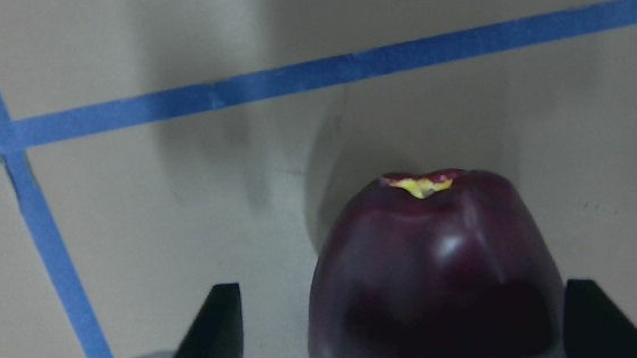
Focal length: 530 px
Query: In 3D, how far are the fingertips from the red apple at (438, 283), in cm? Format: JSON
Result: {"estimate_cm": 1.7}
